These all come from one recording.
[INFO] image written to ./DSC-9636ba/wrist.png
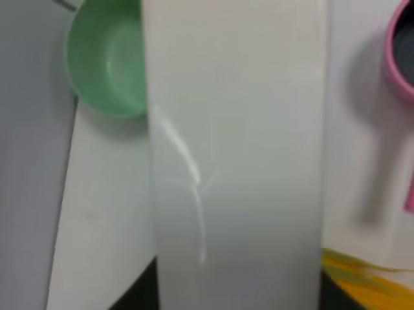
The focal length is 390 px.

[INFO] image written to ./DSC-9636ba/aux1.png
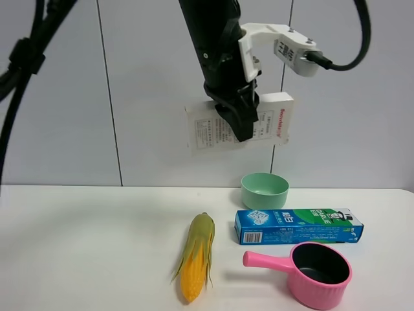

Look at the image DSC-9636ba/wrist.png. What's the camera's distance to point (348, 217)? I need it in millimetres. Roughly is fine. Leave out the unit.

286

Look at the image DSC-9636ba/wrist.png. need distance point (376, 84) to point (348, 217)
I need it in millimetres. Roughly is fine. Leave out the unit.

99

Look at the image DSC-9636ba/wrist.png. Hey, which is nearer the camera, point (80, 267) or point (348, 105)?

point (348, 105)

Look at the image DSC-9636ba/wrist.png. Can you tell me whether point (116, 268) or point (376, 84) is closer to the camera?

point (376, 84)

